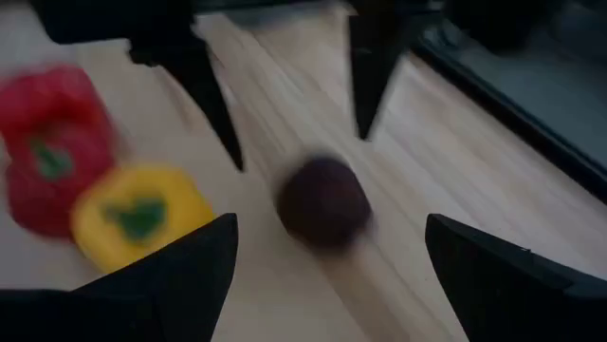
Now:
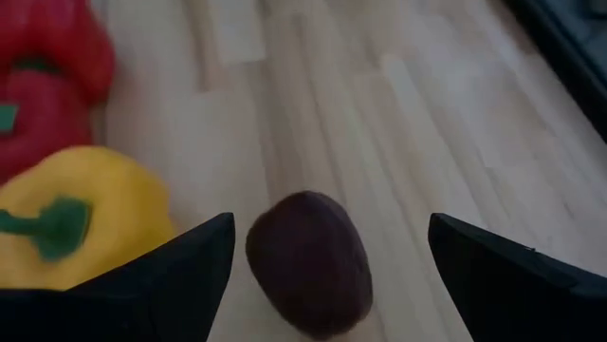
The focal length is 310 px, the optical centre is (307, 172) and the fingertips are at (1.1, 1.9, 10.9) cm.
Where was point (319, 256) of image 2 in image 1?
[336, 199]
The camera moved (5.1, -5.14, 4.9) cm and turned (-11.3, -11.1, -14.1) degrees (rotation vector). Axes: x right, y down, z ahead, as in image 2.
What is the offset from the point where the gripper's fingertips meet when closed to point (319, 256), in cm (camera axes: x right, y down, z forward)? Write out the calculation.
Same point in image 1: (336, 199)
Lens distortion: small
Corrected for the turn = (336, 199) rotated by (11.3, 11.1, 14.1) degrees = (398, 152)
Shift in y = 152 - 256 = -104 px
Pixels from centre = 152 - 172 = -20 px
Depth = (focal length * move down - pixels from centre * move ahead) / shift = (310 * (-5.14) - (-20) * 4.9) / (-104) = (-1593.4 - (-98)) / (-104) = -1495.4 / (-104) = 14.4 cm
Right of the camera = (x - centre x) * depth / focal length = (319 - 307) * 14.4 / 310 = 0.6 cm
Down from the camera = (y - centre y) * depth / focal length = (256 - 172) * 14.4 / 310 = 3.9 cm
Offset = (right, down, depth) - fingertips = (0.6, 3.9, 14.4) - (1.1, 1.9, 10.9) = (-0.5, 2.0, 3.5) cm
Would the fingertips close on that exact spot? no
